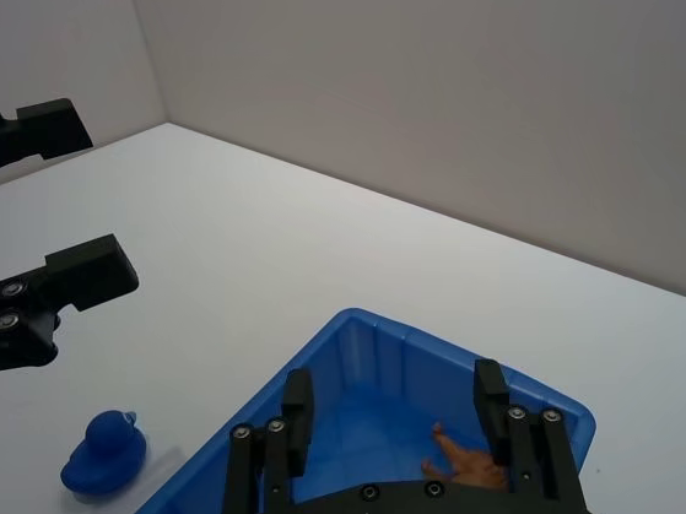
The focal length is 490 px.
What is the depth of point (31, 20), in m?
0.645
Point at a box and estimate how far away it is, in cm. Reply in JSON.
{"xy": [358, 324], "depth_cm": 34.1}
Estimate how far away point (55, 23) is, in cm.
66.7
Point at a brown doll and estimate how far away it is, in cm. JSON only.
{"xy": [462, 460], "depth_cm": 29.3}
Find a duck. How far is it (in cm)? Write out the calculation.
Pixel: (103, 455)
Edges: (82, 440), (138, 473)
Span in pixels = √((138 - 82)² + (473 - 440)²) = 65 px
Real span ≈ 4.3 cm
Depth = focal length · real span / span in pixels = 490 · 4.3 / 65 = 32.4 cm
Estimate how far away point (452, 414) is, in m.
0.333
